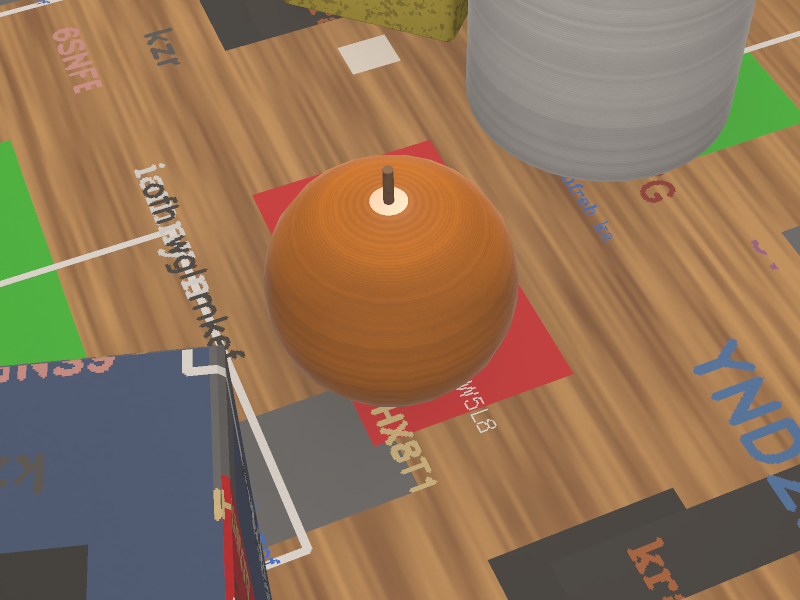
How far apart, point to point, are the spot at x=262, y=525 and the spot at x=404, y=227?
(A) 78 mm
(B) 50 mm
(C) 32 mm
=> A
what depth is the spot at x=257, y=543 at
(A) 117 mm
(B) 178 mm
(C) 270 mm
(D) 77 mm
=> B
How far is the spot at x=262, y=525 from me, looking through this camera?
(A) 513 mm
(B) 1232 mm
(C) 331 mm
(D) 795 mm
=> C
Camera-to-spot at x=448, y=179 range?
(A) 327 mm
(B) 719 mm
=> A
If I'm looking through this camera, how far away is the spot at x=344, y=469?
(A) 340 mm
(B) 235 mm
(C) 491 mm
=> A
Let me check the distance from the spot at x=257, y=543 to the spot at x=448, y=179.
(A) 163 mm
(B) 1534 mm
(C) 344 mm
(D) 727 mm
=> A
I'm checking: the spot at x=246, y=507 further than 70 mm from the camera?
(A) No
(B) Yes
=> B
